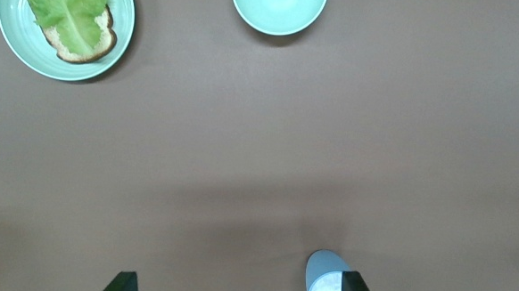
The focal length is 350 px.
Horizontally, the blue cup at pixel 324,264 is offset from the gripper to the right.
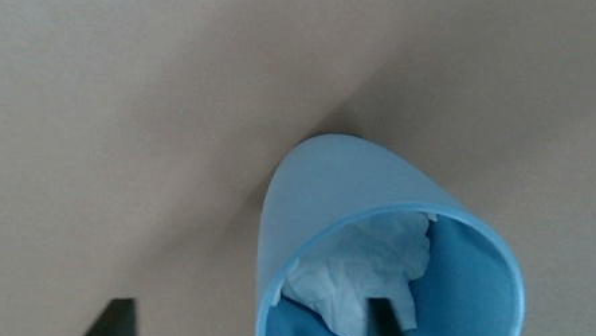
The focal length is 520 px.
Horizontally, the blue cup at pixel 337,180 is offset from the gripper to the right.
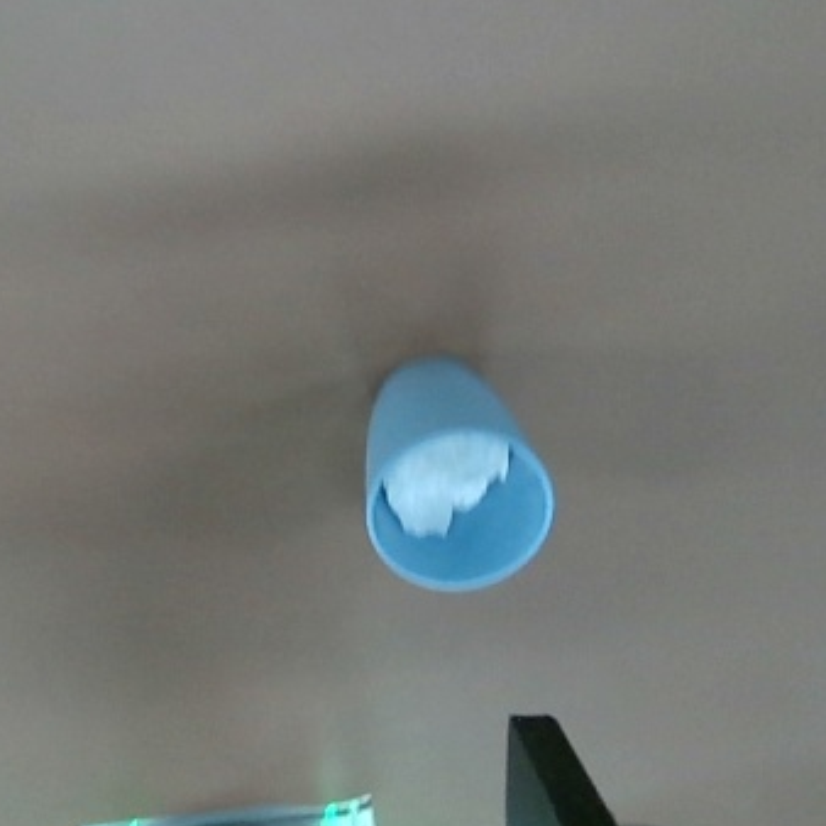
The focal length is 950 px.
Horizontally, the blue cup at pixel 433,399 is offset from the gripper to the right.
